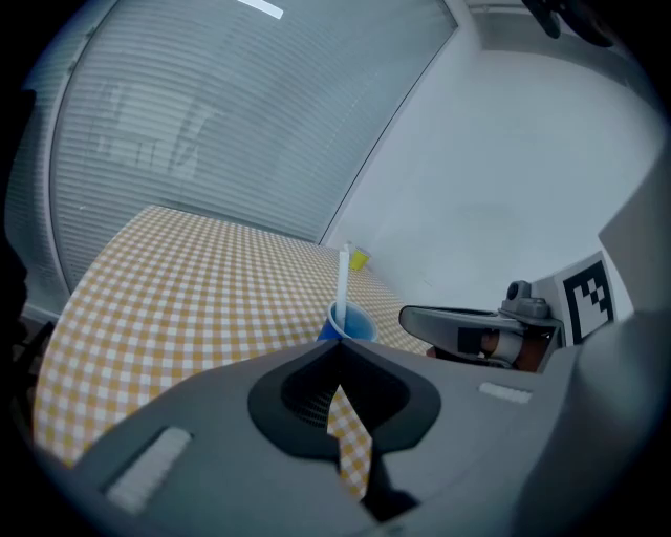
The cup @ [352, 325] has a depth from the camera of 22.4cm.
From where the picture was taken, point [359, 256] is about 59.5cm away.
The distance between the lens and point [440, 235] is 57.0cm.
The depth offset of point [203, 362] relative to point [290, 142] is -28.0cm.
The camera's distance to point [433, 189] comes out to 59.7cm.
